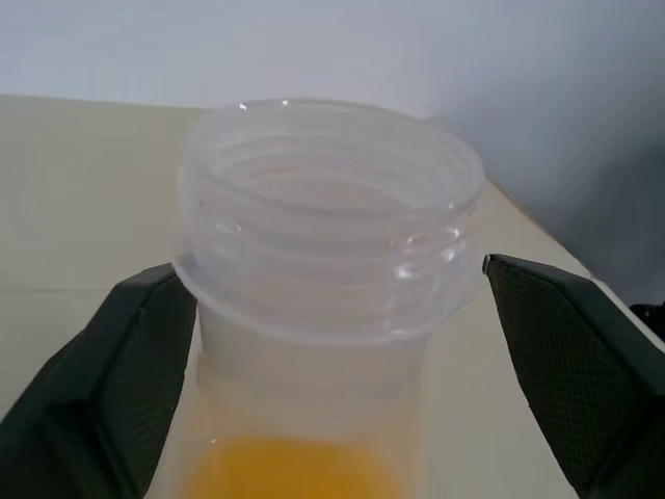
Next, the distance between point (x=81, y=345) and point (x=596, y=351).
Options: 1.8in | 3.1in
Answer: 3.1in
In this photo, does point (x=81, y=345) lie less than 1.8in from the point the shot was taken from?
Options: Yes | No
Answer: No
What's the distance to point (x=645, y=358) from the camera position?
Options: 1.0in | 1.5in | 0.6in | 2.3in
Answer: 2.3in
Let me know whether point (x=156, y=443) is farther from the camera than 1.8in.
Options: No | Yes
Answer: Yes
